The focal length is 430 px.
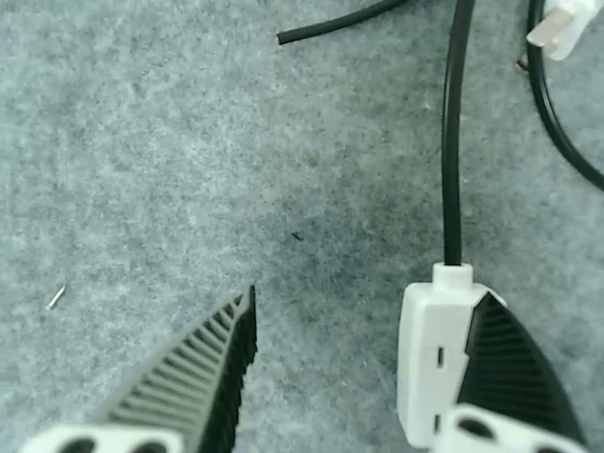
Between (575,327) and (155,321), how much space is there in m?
0.148

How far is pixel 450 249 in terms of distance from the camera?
0.436 feet

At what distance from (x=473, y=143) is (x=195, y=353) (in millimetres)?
117

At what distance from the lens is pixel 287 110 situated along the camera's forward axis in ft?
0.498

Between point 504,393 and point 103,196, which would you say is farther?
point 103,196

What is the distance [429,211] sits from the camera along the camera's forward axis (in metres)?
0.151

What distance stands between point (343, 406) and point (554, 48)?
0.145 metres

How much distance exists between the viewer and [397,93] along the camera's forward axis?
0.498 ft

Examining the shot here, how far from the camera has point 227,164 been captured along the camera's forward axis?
15.2cm

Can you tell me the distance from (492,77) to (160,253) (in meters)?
0.133

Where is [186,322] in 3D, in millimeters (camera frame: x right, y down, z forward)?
(-40, 34, 151)

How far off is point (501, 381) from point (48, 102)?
164 mm

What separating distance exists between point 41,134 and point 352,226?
0.378 ft

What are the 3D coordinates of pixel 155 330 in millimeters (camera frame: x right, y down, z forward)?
(-51, 37, 151)

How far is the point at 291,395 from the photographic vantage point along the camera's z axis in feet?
0.492

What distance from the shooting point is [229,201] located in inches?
5.97

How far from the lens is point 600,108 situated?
0.151 m

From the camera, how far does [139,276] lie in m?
0.151

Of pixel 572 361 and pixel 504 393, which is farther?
pixel 572 361

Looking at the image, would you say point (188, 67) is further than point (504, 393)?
Yes

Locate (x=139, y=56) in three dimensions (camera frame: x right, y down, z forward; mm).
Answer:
(-57, -61, 153)
